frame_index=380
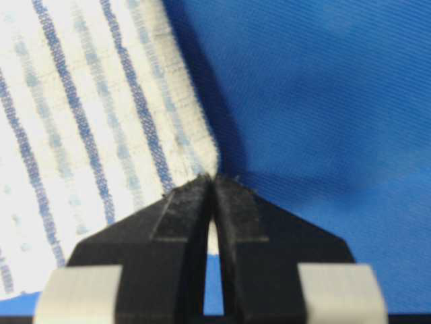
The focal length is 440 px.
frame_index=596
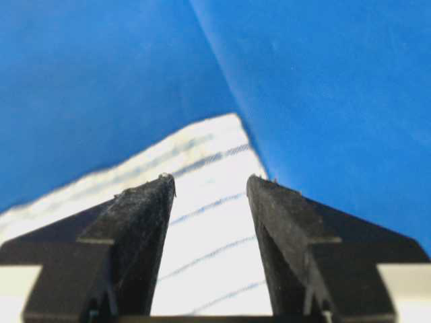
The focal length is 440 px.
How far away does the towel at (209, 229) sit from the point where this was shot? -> 26.5 centimetres.
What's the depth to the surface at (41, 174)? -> 26.2 centimetres.
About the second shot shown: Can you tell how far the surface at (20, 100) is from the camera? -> 26.8 centimetres.
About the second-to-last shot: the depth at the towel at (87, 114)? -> 16.8 centimetres.
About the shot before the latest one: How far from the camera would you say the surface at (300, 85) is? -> 15.9 centimetres.
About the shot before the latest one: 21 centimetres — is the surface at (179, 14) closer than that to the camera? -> Yes.
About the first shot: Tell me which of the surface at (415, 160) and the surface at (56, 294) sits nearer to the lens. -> The surface at (56, 294).
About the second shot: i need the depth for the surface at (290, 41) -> 29.3 centimetres.
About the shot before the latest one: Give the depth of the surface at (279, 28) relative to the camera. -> 15.6 centimetres.
